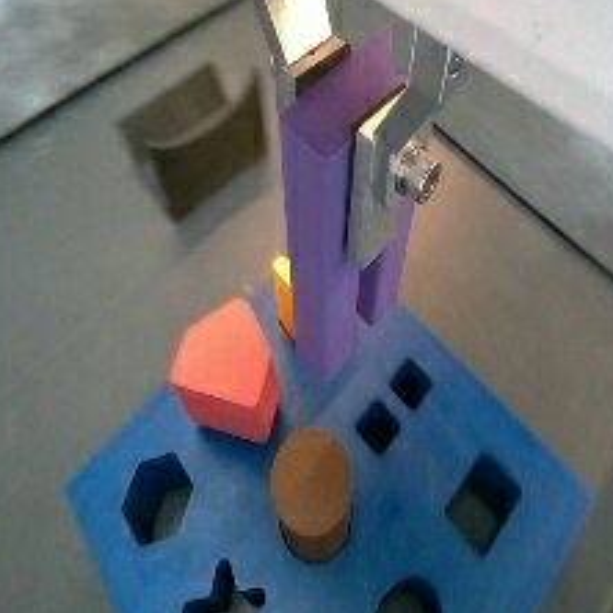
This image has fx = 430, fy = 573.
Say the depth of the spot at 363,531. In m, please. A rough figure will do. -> It's roughly 0.25 meters from the lens.
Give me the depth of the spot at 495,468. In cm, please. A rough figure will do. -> It's about 27 centimeters away.
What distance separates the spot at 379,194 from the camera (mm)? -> 120 millimeters, roughly.
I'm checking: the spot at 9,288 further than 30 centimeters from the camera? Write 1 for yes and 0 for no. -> 1
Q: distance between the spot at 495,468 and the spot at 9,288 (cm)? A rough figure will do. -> Best guess: 43 centimeters.
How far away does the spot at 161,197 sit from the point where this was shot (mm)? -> The depth is 444 millimeters.
